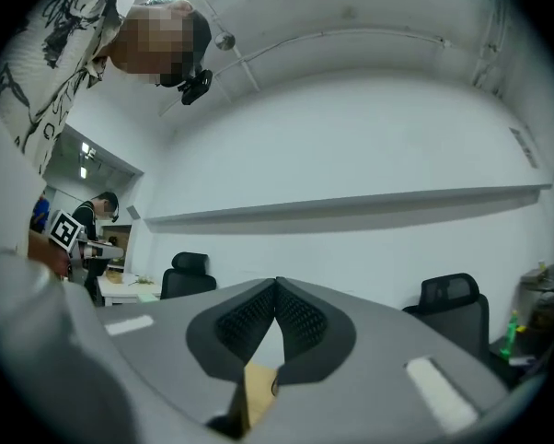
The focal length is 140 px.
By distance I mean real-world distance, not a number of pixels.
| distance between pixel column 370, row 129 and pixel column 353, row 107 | 0.281 m |
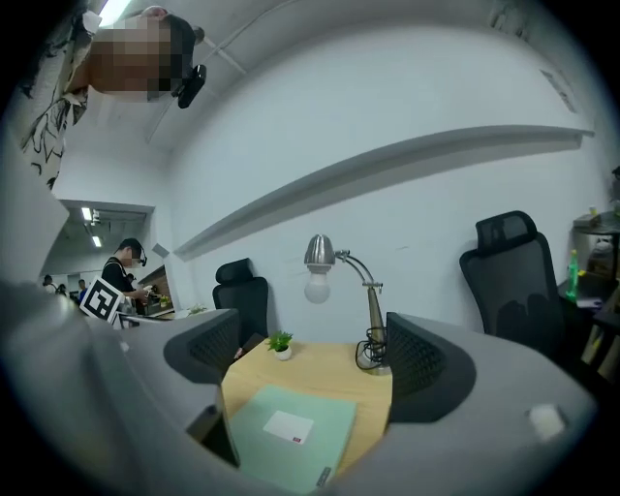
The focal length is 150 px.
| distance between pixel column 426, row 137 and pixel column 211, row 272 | 1.930 m |
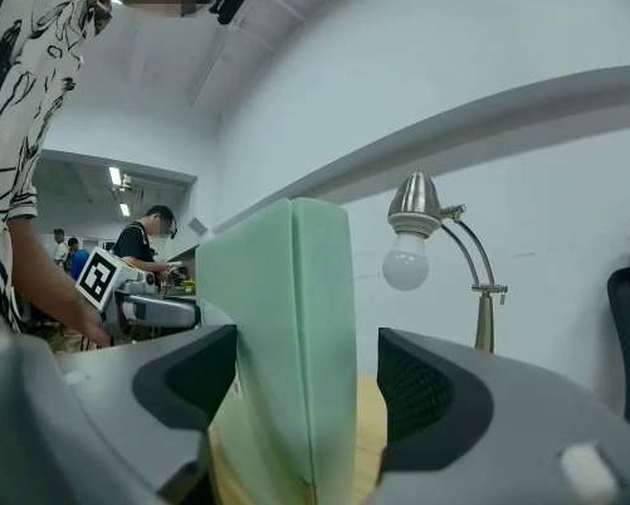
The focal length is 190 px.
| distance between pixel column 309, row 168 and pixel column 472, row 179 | 0.699 m |
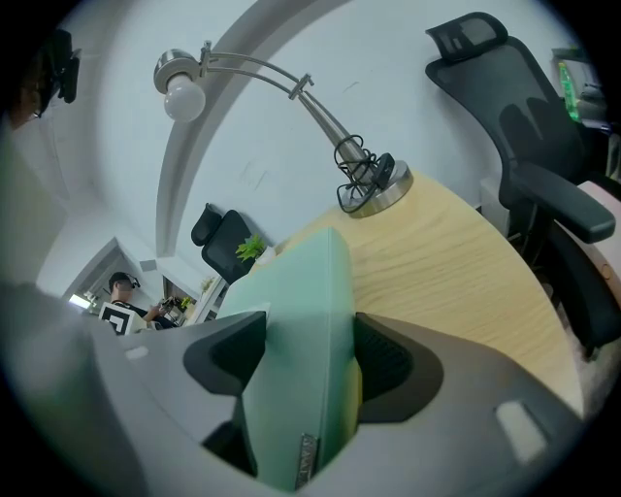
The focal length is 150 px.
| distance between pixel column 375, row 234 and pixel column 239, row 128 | 0.785 m |
